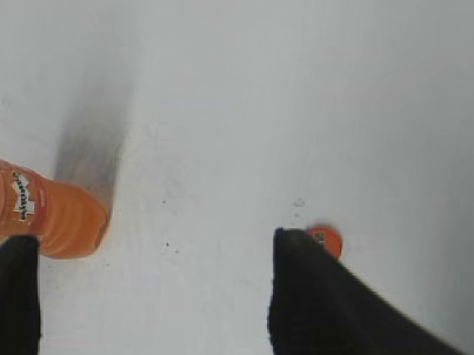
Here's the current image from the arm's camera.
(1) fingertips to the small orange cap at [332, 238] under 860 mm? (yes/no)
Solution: yes
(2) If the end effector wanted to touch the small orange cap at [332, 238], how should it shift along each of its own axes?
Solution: right 139 mm, then down 165 mm, then forward 271 mm
